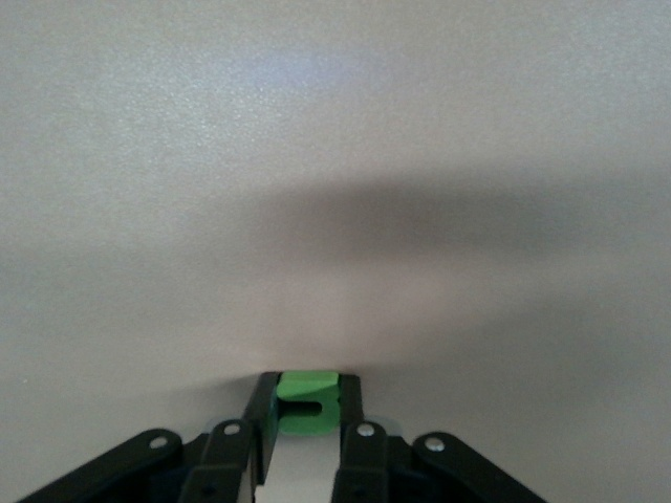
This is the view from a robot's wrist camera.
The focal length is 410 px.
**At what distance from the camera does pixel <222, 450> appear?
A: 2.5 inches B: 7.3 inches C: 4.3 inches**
C

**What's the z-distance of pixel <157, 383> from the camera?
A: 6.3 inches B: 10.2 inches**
A

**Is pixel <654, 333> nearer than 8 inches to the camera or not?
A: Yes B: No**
A

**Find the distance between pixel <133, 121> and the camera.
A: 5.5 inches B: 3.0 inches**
A

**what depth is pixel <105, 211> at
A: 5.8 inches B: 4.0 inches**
A

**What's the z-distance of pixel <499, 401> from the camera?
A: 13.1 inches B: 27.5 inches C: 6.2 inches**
C

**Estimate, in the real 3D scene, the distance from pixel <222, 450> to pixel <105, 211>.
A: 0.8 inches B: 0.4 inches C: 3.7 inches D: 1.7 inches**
C

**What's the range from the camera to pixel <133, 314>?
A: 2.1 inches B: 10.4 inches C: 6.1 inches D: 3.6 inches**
C

